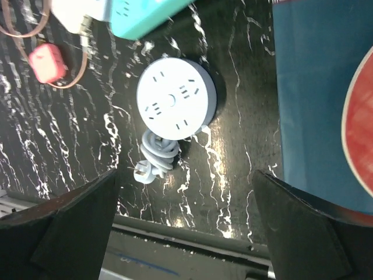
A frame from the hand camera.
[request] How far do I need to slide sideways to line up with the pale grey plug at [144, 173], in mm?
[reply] Left: 64 mm.
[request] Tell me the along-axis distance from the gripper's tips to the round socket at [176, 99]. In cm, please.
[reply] 13.7 cm.
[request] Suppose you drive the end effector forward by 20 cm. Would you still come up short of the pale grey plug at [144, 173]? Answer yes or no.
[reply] No.
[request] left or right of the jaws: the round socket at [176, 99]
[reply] Left.
